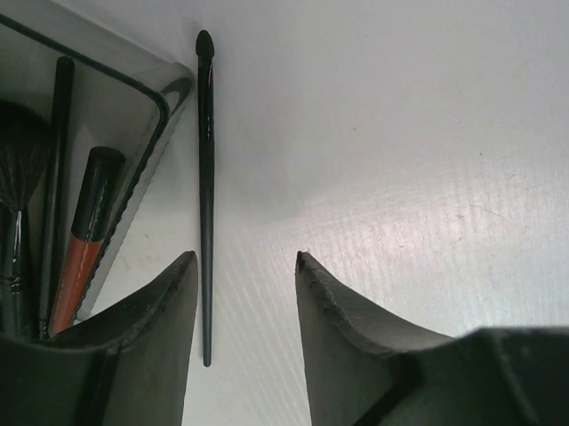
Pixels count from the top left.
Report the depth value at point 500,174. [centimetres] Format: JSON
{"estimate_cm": 15.6}
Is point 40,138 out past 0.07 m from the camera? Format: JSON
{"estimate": true}
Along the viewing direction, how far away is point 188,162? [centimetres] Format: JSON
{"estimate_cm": 15.2}
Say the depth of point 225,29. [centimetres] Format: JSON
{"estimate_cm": 12.9}
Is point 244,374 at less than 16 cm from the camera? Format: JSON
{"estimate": false}
